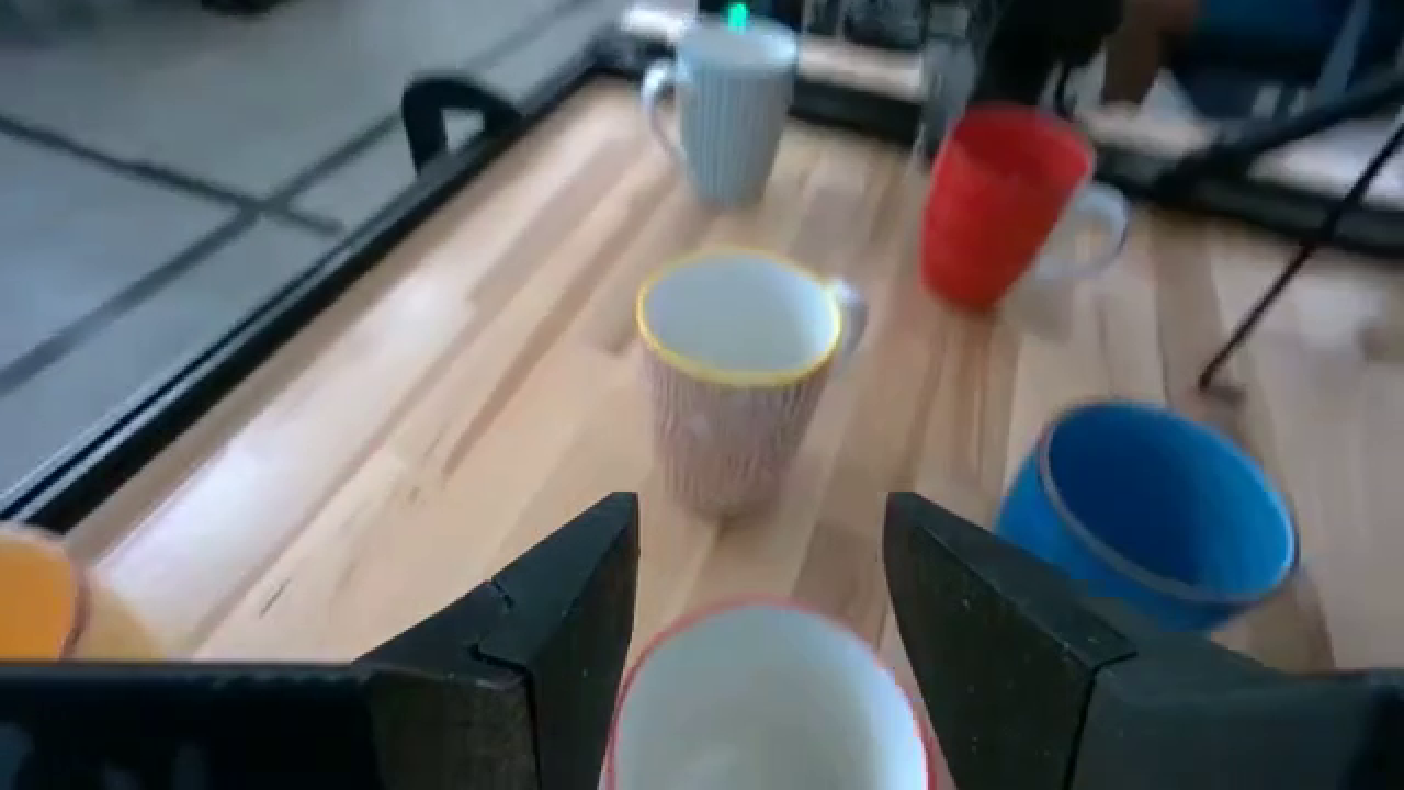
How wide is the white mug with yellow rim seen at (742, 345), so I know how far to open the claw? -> 0.081 metres.
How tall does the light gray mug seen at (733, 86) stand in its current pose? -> 0.106 metres.
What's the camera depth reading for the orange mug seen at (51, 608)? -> 0.198 metres.
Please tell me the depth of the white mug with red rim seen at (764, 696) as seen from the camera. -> 0.208 metres.
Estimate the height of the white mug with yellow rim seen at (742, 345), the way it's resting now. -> 0.106 metres.
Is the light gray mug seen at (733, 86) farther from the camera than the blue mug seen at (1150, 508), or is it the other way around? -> The light gray mug.
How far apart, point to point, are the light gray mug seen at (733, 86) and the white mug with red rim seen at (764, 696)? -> 0.387 metres.
